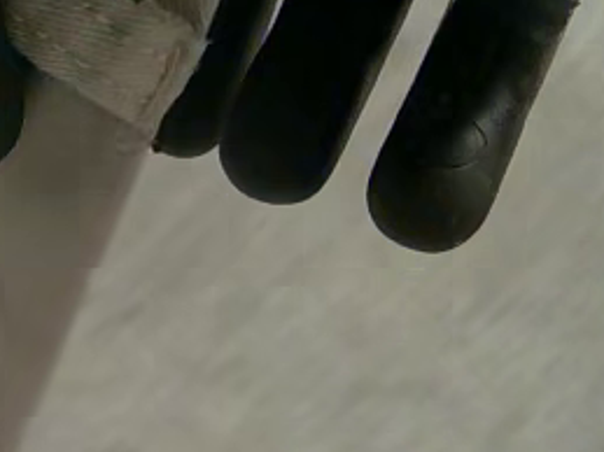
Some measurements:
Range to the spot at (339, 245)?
727 mm.
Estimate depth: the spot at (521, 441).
711 mm.
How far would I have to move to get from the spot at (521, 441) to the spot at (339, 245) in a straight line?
195 mm.
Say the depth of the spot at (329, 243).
728 mm.
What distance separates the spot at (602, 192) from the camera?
707 mm.
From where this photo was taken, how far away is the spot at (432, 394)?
719 mm.
